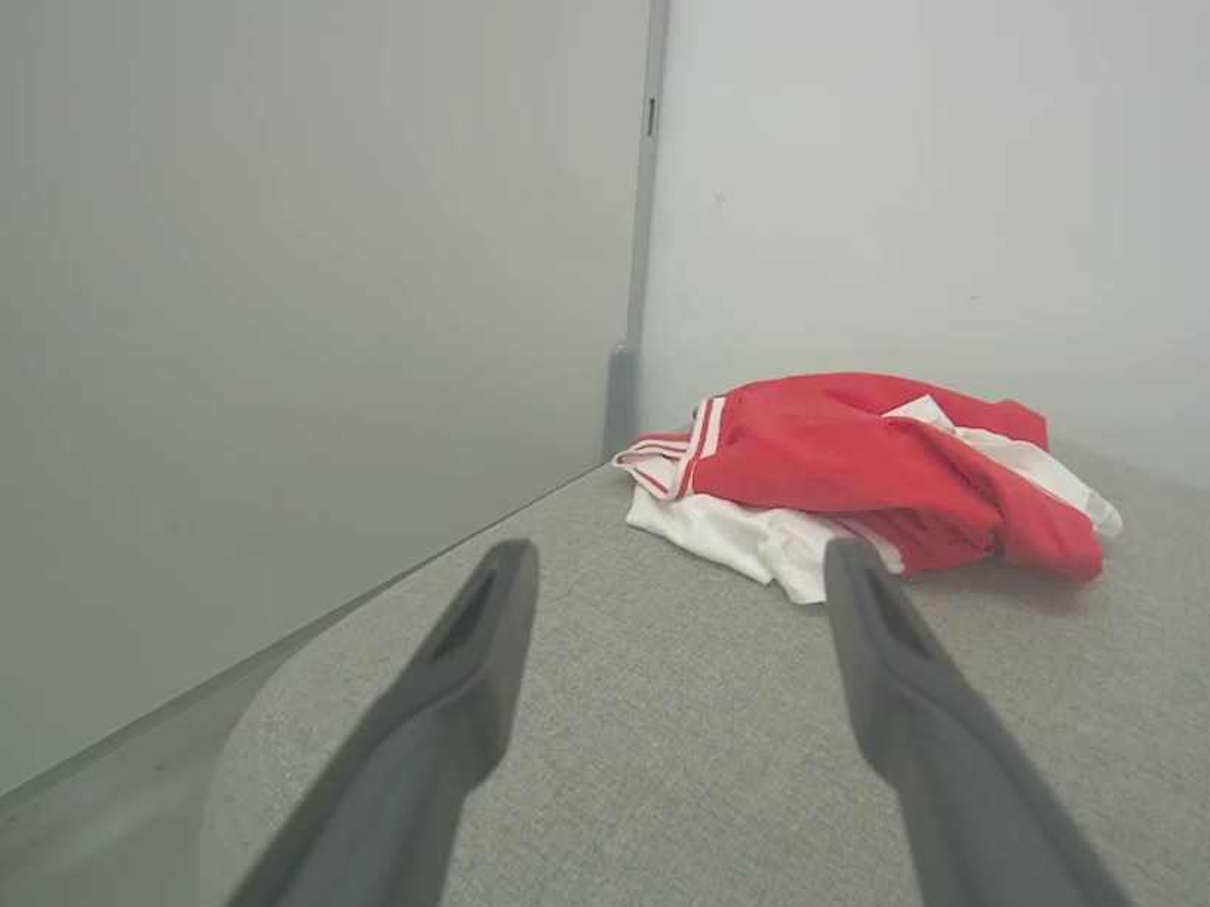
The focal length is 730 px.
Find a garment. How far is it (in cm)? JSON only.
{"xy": [819, 457], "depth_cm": 31.7}
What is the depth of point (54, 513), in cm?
44.7
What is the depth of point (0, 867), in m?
0.471
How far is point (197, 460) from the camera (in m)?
0.519
